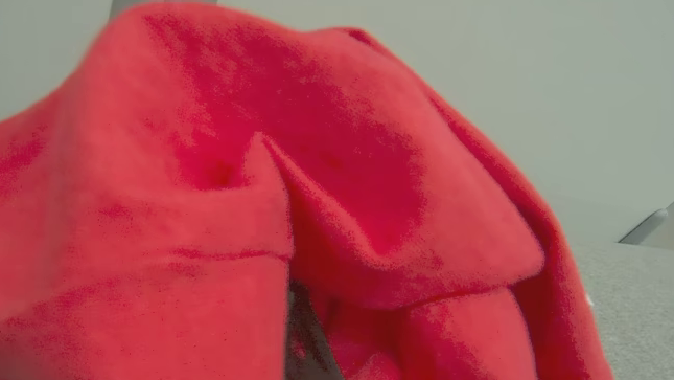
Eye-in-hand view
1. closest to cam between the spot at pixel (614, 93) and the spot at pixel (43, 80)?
the spot at pixel (43, 80)
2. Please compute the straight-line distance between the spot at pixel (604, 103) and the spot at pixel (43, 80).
approximately 64.9 cm
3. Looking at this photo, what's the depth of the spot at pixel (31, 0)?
approximately 34.6 cm
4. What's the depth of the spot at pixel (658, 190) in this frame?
approximately 95.1 cm
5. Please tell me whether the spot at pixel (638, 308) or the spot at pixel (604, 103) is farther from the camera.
the spot at pixel (604, 103)
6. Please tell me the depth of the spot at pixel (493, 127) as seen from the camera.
approximately 65.5 cm
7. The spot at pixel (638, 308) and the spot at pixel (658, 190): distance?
approximately 73.7 cm
